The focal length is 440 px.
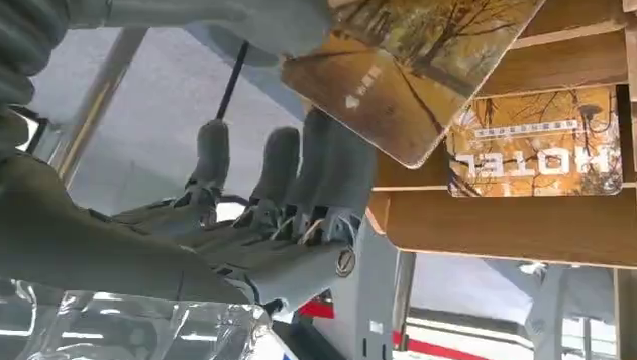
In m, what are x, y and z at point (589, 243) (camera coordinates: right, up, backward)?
(0.099, -0.023, -0.158)

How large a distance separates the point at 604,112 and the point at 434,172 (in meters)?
0.06

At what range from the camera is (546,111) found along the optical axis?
0.465ft

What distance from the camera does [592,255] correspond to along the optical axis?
15.6 cm

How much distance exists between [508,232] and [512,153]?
0.04 meters

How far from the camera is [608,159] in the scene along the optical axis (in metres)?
0.13

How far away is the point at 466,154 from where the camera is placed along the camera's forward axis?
0.16 m

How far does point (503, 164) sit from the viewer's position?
15.2 centimetres

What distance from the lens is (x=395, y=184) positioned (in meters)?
0.18

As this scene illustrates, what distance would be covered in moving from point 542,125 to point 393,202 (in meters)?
0.08

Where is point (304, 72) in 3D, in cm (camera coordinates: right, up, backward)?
(-0.4, 3.3, -13.3)

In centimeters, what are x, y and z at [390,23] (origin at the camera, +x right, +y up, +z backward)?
(2.1, 4.6, -12.6)

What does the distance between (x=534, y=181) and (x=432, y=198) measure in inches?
2.18

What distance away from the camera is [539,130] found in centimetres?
14.4

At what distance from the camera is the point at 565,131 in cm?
13.9

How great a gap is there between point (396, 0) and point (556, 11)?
0.04 metres

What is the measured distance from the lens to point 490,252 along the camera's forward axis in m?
0.17
